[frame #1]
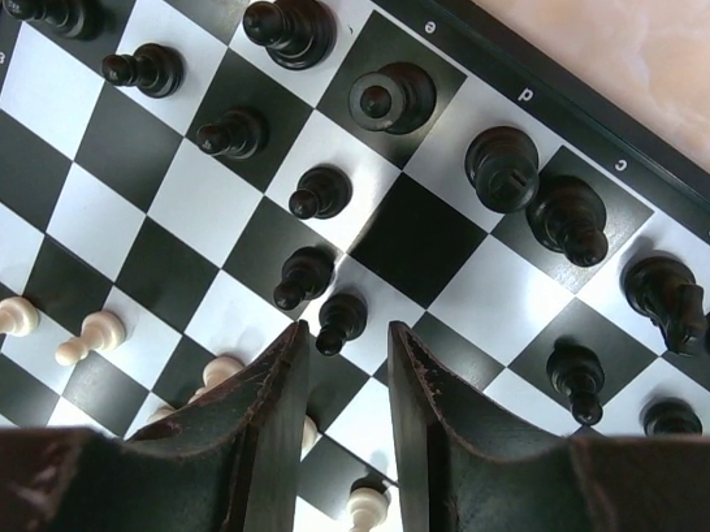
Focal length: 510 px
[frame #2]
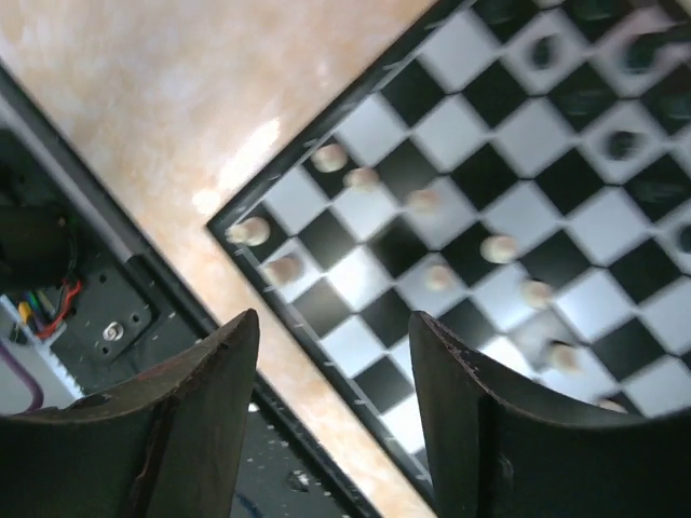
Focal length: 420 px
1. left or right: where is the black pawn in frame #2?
right
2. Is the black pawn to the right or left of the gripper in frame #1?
left
